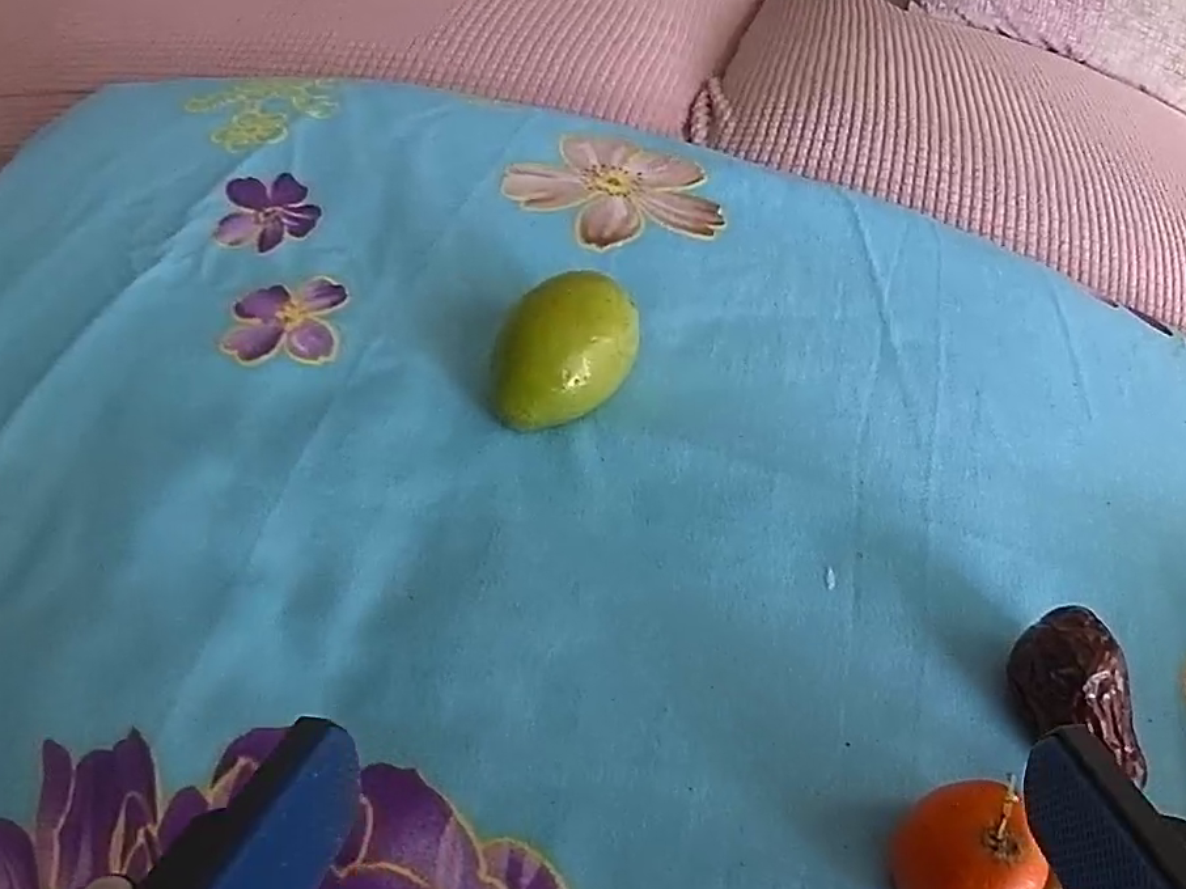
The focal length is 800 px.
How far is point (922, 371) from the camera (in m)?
0.274
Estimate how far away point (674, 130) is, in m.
0.426
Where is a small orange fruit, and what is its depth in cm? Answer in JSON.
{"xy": [966, 863], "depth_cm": 14.8}
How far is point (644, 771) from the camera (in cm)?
17.1
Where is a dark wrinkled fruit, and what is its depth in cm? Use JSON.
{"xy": [1067, 674], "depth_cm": 18.3}
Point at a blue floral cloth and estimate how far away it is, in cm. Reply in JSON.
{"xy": [151, 473], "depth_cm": 18.4}
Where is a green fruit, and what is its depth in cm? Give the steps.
Pixel: (566, 343)
Edges: (495, 352), (637, 348)
Apparent size = sqrt((637 - 495)^2 + (352 - 348)^2) = 142 px
True size: about 4.0 cm
Depth = focal length * true size / apparent size = 800 * 4.0 / 142 = 22.5 cm
